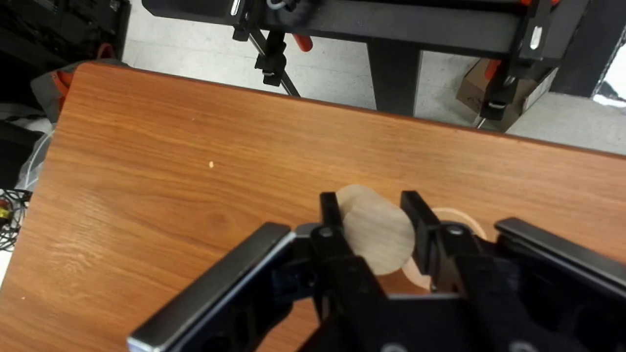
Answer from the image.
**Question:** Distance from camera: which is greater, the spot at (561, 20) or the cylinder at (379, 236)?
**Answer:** spot at (561, 20)

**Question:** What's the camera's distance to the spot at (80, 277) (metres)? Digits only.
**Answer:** 0.326

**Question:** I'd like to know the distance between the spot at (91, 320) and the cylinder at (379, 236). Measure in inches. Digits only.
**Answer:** 11.7

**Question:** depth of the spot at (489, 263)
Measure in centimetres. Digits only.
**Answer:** 9.9

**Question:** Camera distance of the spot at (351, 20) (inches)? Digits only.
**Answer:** 14.6

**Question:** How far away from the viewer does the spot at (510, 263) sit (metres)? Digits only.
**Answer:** 0.115

